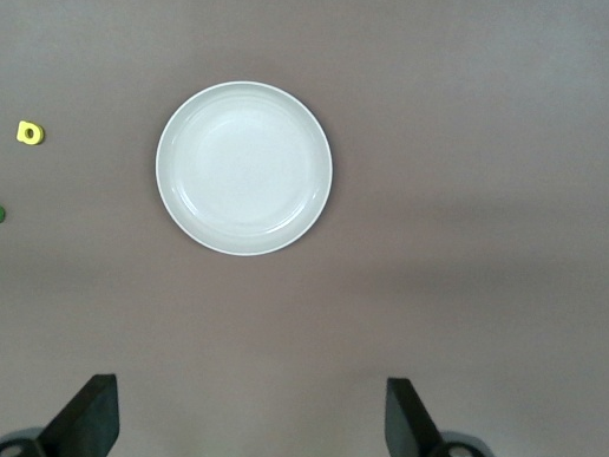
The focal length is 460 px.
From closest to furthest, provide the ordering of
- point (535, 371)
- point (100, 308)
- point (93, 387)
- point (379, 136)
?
point (93, 387) < point (379, 136) < point (100, 308) < point (535, 371)

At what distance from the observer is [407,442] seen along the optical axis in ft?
0.403

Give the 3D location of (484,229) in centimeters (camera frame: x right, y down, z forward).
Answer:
(22.3, 0.1, 57.5)

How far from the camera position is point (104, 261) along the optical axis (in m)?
0.561

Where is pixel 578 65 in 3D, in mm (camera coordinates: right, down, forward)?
(312, -185, 524)

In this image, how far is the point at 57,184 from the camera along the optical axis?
53.0 cm

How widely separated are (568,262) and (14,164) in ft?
2.272

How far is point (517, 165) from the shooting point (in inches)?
21.82

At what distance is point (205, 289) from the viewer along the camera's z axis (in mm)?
579

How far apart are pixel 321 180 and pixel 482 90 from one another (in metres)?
0.210

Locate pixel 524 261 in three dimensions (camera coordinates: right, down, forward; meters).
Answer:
(0.280, 0.042, 0.590)

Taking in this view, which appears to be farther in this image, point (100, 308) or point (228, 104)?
point (100, 308)

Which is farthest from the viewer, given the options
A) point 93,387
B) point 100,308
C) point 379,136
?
point 100,308

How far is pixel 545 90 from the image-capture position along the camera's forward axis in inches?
20.87

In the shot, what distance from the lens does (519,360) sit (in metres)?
0.632

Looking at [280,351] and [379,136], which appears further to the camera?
[280,351]

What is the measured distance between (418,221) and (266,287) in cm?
20.7

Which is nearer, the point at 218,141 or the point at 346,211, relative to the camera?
the point at 218,141

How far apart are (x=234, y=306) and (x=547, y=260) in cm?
40.4

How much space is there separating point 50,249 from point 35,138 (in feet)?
0.450

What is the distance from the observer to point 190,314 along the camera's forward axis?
1.928ft

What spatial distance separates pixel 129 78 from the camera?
0.500 meters

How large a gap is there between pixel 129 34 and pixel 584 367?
720 millimetres
